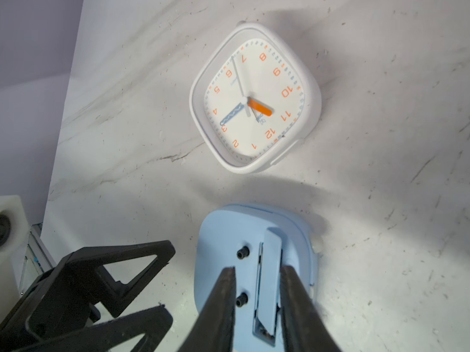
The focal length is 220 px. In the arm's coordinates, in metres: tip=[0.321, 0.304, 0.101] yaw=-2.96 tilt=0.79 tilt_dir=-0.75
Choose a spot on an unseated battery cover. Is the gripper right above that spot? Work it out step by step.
Unseated battery cover: pixel (272, 251)
Where the gripper would land: (295, 252)
Offset right in the picture ≈ -0.015 m
Offset up in the picture ≈ -0.001 m
Picture right, in the arm's axes = (cos(yaw), sin(yaw)) = (cos(-2.96), sin(-2.96)) = (-0.984, -0.181)
Picture up, in the arm's axes = (-sin(yaw), cos(yaw)) = (0.181, -0.984)
Move = offset right × picture right + offset up × picture up = -0.015 × (-0.984, -0.181) + (-0.001) × (0.181, -0.984) = (0.015, 0.004) m
New position = tip + move = (0.321, 0.304) + (0.015, 0.004) = (0.336, 0.308) m
Length of the move = √(0.015² + 0.004²) = 0.016 m
Lined up (within 0.02 m)? 0.016 < 0.02, so yes
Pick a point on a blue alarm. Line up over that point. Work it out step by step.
Blue alarm: pixel (218, 231)
Where the gripper would land: (295, 252)
Offset right in the picture ≈ -0.061 m
Offset up in the picture ≈ 0.007 m
Picture right, in the arm's axes = (cos(yaw), sin(yaw)) = (cos(-2.96), sin(-2.96)) = (-0.984, -0.181)
Picture up, in the arm's axes = (-sin(yaw), cos(yaw)) = (0.181, -0.984)
Move = offset right × picture right + offset up × picture up = -0.061 × (-0.984, -0.181) + 0.007 × (0.181, -0.984) = (0.061, 0.004) m
New position = tip + move = (0.321, 0.304) + (0.061, 0.004) = (0.382, 0.308) m
Length of the move = √(0.061² + 0.004²) = 0.061 m
Lined up to begin with (within 0.02 m)? 0.061 ≥ 0.02, so no
